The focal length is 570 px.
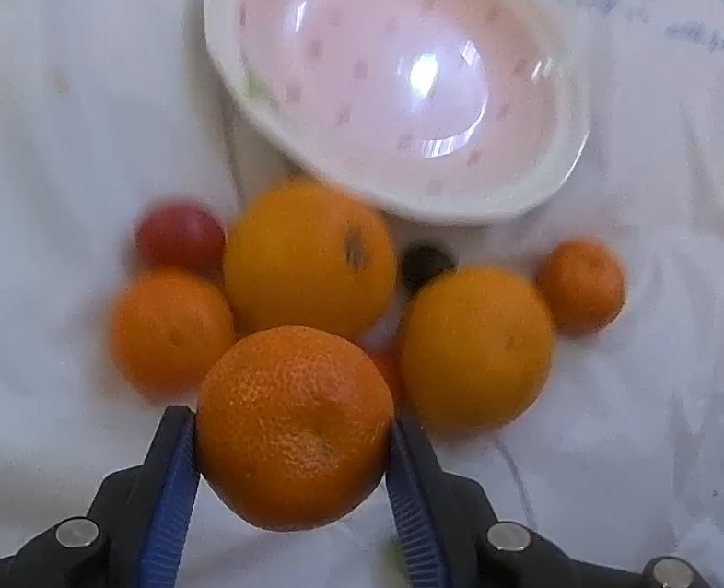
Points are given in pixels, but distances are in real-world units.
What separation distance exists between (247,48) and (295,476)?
8.00 inches

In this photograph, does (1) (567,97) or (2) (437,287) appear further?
(1) (567,97)

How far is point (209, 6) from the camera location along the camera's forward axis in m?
0.222

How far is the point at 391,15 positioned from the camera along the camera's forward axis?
0.286m

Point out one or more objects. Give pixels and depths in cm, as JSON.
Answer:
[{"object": "small mandarin", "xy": [580, 286], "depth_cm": 24.5}, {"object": "pink strawberry plate", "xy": [394, 63], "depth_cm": 27.8}, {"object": "dark grape", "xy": [424, 263], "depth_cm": 24.1}]

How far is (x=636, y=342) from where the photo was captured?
0.880 feet

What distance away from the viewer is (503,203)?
242 mm

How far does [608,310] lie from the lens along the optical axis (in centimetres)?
24.6

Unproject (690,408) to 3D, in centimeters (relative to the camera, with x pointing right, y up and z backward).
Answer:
(17.6, -6.0, -26.2)

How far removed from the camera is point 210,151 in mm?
222

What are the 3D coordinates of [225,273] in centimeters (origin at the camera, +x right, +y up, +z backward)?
(-4.7, 0.7, -19.4)

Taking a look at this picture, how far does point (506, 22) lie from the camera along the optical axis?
11.75 inches

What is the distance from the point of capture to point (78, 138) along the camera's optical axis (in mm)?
195

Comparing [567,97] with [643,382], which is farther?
[567,97]

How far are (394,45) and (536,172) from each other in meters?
0.100

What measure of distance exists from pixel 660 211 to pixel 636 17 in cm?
16.5

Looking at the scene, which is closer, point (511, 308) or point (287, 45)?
point (511, 308)

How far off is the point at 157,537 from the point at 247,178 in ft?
0.567
